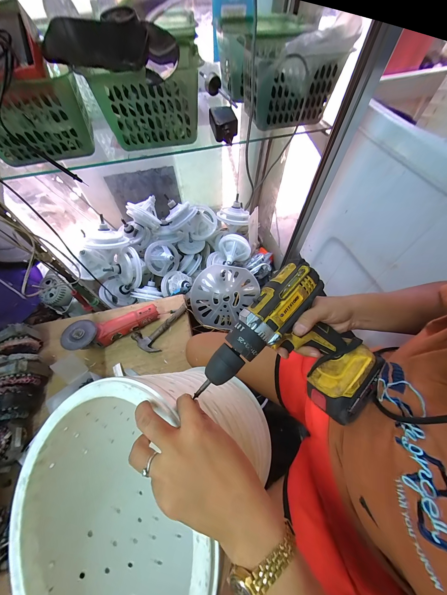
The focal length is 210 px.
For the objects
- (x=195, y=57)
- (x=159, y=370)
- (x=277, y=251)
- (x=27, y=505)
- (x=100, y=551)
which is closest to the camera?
(x=27, y=505)

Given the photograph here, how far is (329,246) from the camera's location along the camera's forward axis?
2.344ft

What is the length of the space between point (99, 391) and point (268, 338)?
0.778 ft

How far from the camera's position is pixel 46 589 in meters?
0.267

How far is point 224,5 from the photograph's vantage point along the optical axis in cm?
49.1

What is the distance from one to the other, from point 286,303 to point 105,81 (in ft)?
1.470

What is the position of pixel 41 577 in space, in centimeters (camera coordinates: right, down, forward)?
(-23.3, 35.9, 27.2)

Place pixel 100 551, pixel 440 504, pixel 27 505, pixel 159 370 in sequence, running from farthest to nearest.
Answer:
1. pixel 159 370
2. pixel 100 551
3. pixel 27 505
4. pixel 440 504

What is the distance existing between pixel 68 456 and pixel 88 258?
2.241 ft

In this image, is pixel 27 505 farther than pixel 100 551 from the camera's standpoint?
No

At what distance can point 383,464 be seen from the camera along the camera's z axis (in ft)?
0.789

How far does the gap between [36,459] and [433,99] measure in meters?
1.013

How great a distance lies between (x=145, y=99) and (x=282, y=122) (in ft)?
0.971

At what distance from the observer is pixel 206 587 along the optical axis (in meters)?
0.189

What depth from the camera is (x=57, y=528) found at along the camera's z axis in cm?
32.2

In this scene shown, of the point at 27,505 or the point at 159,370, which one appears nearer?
the point at 27,505

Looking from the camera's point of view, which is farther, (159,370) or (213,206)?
(213,206)

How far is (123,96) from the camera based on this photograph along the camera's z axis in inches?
14.11

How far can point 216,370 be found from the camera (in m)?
0.262

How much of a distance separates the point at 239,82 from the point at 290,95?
0.154 m

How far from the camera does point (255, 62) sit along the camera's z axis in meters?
0.384

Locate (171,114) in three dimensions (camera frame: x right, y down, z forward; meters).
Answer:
(-0.097, -0.345, 0.400)

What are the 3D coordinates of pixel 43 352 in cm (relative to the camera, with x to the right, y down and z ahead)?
(-59.8, 18.3, 70.7)
